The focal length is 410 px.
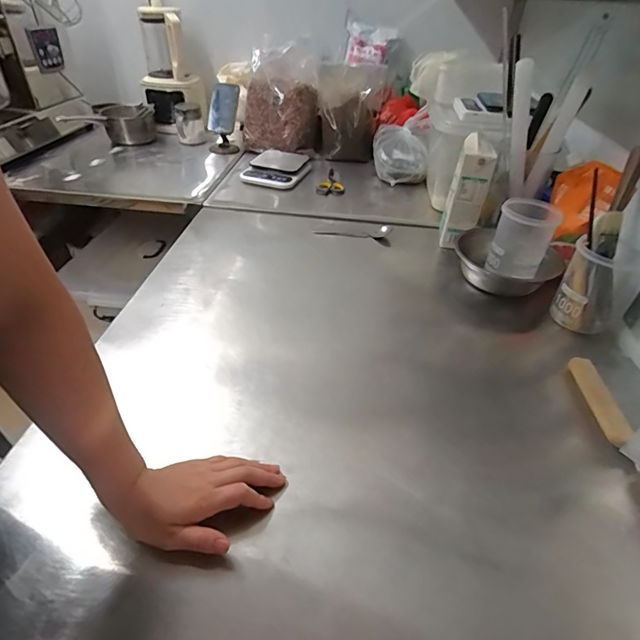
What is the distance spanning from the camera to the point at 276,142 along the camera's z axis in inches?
48.09

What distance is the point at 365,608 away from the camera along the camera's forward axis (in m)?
0.36

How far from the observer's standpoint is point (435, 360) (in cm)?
107.3

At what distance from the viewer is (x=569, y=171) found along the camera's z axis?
2.338 ft

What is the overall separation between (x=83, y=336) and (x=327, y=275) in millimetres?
901

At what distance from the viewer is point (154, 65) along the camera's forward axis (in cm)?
132.7

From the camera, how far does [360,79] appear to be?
1.14 m

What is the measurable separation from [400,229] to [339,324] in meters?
0.41

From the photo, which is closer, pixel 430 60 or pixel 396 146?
pixel 430 60

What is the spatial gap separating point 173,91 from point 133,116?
6.59 inches

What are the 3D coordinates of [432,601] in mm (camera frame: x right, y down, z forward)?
(100, 252, 368)

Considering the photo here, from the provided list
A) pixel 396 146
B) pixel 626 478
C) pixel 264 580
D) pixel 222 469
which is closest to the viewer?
pixel 264 580

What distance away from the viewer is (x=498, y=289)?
2.366 ft

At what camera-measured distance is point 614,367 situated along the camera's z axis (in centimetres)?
63.5

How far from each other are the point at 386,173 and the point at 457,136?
0.29m

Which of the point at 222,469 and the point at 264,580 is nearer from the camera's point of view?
the point at 264,580

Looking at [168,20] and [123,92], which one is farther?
[123,92]

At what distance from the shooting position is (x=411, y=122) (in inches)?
45.32

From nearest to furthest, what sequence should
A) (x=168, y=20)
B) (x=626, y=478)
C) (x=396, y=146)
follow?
1. (x=626, y=478)
2. (x=396, y=146)
3. (x=168, y=20)

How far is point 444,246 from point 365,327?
0.45 m

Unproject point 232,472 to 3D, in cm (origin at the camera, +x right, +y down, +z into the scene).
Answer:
(-8.9, 15.5, 41.7)

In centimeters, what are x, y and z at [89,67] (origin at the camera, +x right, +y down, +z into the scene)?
(-79.7, -87.4, 142.4)

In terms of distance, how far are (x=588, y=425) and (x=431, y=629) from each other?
37.0cm
